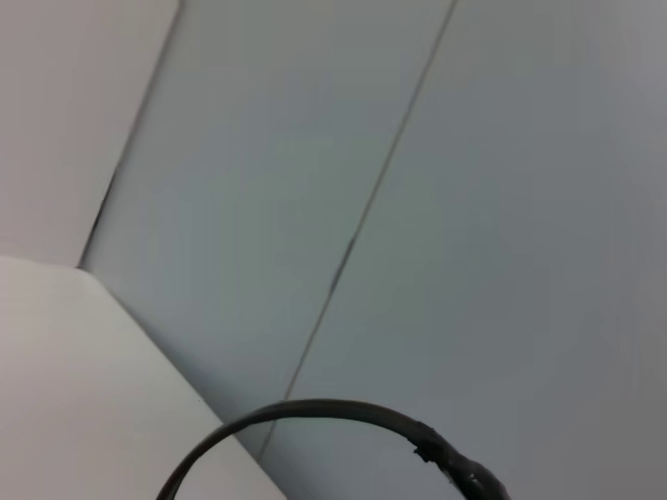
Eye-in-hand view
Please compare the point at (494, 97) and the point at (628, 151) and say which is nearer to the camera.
The point at (628, 151)
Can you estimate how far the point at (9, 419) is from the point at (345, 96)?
Around 36 centimeters
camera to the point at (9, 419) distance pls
Around 44 centimeters
